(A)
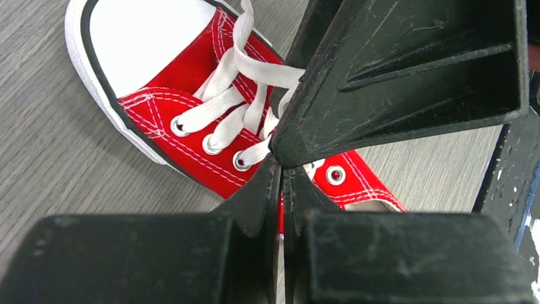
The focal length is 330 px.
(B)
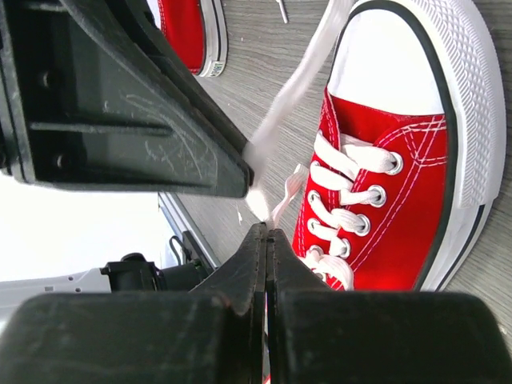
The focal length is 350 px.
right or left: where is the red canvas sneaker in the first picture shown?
left
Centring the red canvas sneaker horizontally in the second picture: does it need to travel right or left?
left
